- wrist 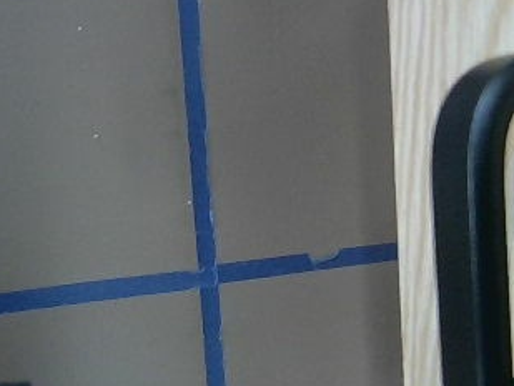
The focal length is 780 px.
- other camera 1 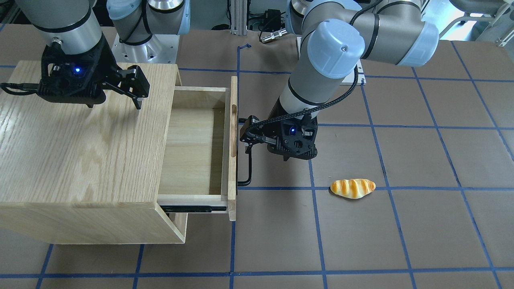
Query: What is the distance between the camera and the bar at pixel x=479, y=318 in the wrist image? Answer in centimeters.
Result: 13.6 centimeters
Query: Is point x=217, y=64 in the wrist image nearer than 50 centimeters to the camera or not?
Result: yes
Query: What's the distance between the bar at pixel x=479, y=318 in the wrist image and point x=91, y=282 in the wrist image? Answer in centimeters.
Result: 25.1 centimeters
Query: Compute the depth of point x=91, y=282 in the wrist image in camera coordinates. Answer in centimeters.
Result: 35.8 centimeters
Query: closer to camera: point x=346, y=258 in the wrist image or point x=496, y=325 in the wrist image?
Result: point x=496, y=325 in the wrist image
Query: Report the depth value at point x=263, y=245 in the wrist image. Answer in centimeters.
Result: 38.3 centimeters
